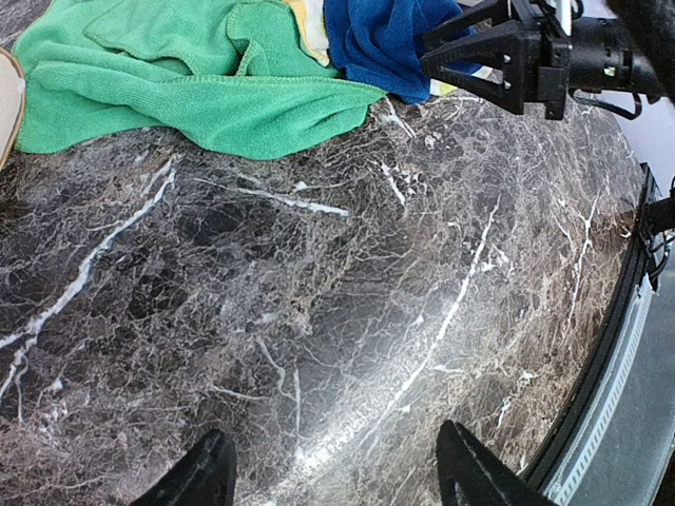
Prompt: From the camera's point of view, how much farther is the point at <492, 163> than the point at <403, 43> in inches? Reply in plain English.
Response: The point at <492, 163> is 4.2 in farther back.

Prompt: Find the depth of the point at <225, 475>. (Unit: inches) Reply in plain English.
Response: It's about 2.8 in away.

Prompt: The point at <450, 335> or the point at <570, 20>, which one's closer? Reply in plain English.
Response: The point at <570, 20> is nearer.

Prompt: Camera-to-point at <94, 198> range in inches? Reply in plain English.
Response: Its depth is about 8.1 in.

Prompt: I'd like the distance from the camera to the point at <237, 291>. (Unit: inches) Reply in plain English.
Response: Its depth is about 9.1 in.

